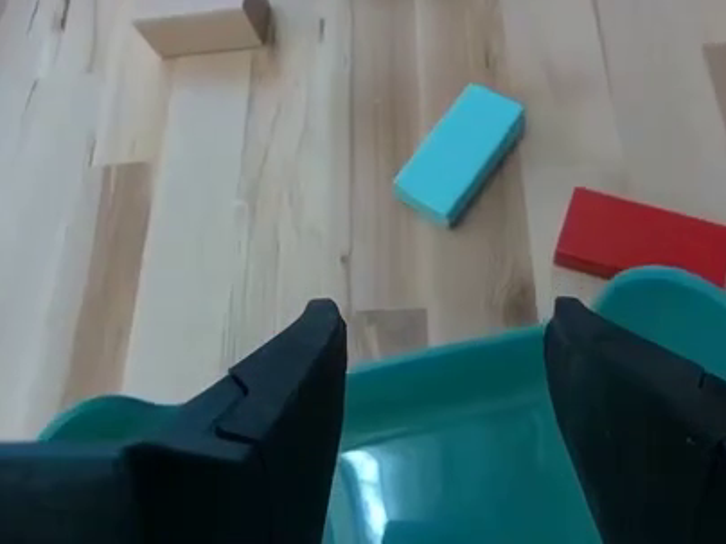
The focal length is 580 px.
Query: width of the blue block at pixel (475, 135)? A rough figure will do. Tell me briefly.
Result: My estimate is 31 mm.
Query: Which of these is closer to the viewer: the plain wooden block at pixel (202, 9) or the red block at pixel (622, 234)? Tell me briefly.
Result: Pretty sure it's the red block.
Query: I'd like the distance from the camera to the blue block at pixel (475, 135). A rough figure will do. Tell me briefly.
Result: The camera is 247 mm from the blue block at pixel (475, 135).
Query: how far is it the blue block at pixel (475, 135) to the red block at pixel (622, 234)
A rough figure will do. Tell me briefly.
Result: My estimate is 72 mm.
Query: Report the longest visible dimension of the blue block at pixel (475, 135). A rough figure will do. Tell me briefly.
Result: I'd guess 62 mm.
